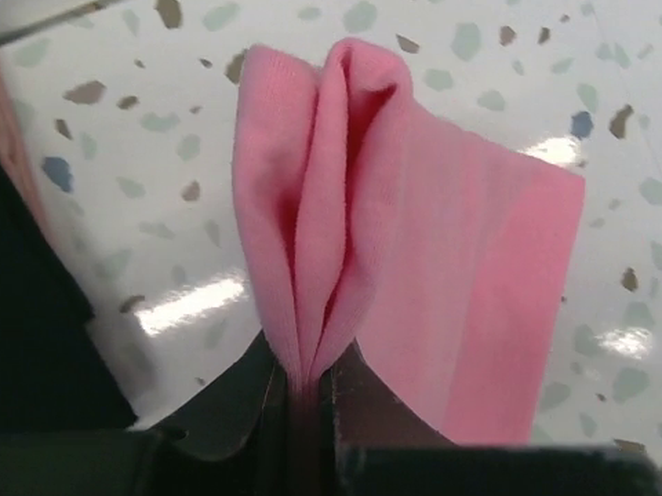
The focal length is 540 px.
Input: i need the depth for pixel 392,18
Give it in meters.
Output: 0.282 m.
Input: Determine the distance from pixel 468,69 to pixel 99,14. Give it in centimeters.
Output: 19.6 cm.
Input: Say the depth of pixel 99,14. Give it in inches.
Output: 10.9 in.
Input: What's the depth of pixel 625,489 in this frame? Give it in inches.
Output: 1.3 in.
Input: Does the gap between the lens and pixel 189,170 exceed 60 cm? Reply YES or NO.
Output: NO.
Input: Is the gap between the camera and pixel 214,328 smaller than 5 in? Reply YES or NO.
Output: NO.
